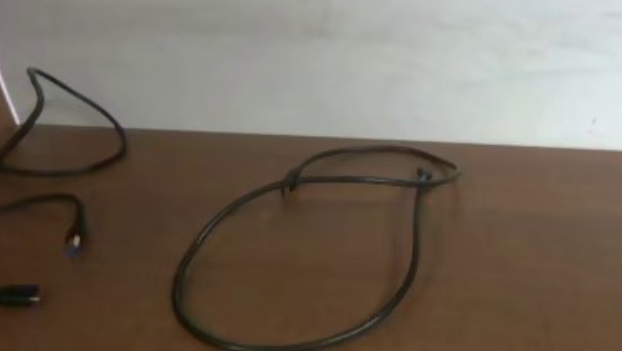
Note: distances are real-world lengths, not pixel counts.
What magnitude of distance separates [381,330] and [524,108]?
13.50 inches

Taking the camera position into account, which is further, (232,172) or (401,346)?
(232,172)

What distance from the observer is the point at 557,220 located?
0.447 metres

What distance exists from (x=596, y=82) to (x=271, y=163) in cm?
35.6

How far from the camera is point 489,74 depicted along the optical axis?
568mm

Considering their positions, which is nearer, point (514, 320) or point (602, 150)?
point (514, 320)

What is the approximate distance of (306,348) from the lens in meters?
0.337

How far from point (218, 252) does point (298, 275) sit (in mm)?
76

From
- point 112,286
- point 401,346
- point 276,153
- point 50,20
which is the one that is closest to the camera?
point 401,346

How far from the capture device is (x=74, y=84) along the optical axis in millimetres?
701

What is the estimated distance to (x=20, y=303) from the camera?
0.406 meters

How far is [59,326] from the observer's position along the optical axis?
1.255 ft

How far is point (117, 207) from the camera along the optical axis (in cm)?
52.8

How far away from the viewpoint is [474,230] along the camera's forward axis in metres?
0.444

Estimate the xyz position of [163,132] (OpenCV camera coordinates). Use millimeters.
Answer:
(-174, -51, 692)

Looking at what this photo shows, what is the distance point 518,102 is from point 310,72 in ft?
0.764

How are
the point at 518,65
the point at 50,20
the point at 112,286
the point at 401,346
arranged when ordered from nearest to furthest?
the point at 401,346, the point at 112,286, the point at 518,65, the point at 50,20

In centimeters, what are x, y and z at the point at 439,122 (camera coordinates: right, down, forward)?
(14.7, -6.1, 60.6)

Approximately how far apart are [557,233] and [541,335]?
0.131 metres

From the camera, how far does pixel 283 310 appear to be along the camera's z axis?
37.5 cm

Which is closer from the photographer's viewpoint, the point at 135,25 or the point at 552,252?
the point at 552,252

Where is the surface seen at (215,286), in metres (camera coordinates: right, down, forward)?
(-0.069, 0.082, 0.406)

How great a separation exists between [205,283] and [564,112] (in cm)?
41.3
